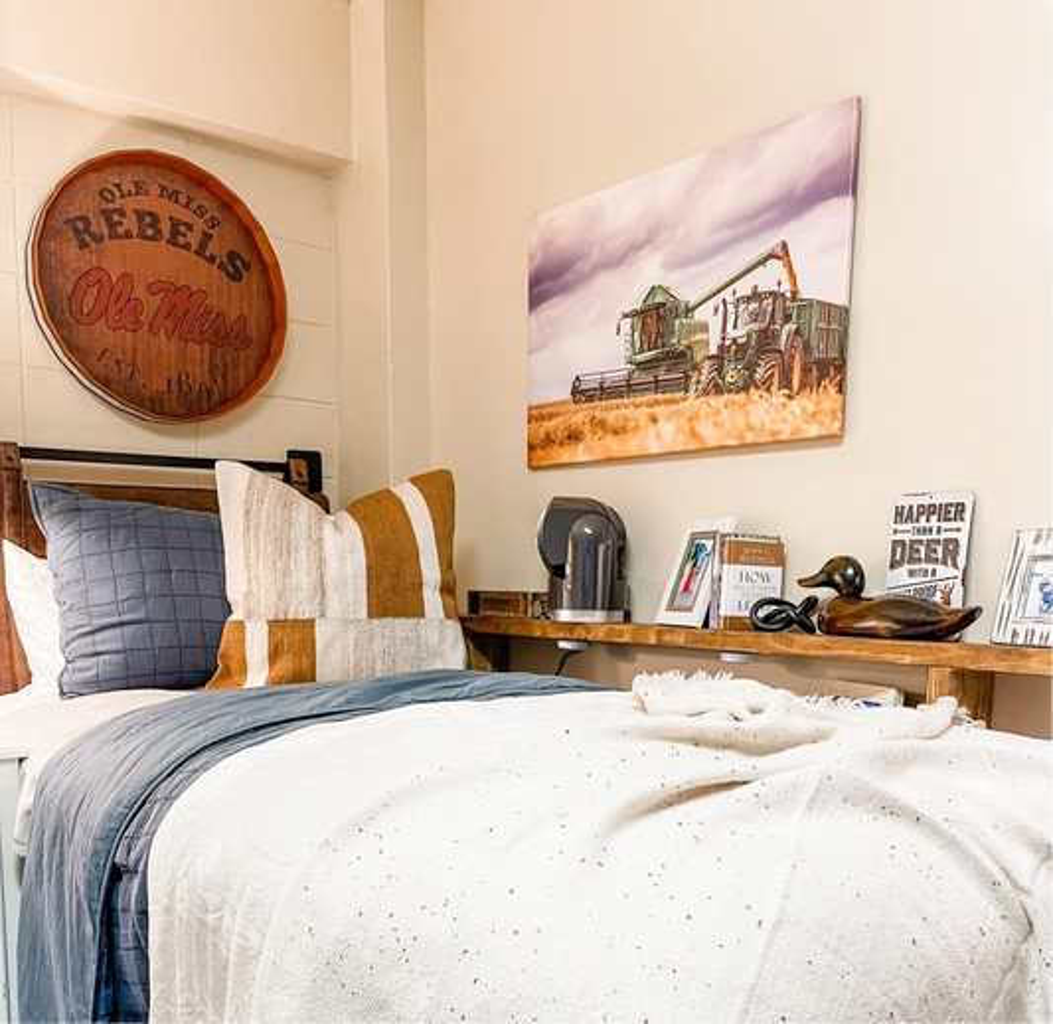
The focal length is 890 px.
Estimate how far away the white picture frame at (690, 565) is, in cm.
173.0
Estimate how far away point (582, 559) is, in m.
1.85
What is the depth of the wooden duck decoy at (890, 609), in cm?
136.6
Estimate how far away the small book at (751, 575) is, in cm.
161.1
